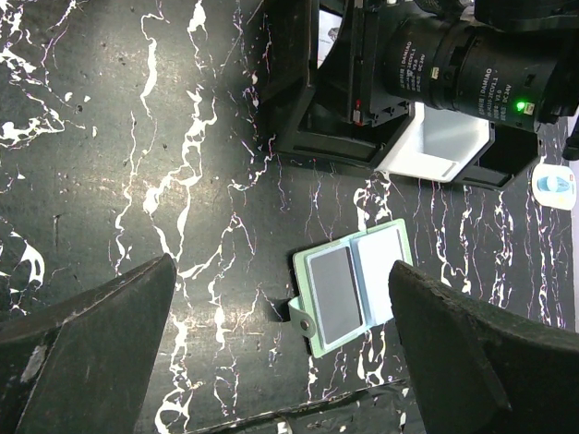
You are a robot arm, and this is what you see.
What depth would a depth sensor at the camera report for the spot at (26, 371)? Approximately 0.064 metres
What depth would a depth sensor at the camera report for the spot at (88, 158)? Approximately 0.258 metres
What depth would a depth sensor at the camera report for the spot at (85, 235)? Approximately 0.254 metres
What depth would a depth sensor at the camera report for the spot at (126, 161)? Approximately 0.271 metres
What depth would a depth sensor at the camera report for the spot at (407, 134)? Approximately 0.346 metres
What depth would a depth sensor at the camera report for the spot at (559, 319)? Approximately 0.626 metres
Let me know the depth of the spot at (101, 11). Approximately 0.267 metres
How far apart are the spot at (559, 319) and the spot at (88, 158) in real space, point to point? Approximately 0.749 metres
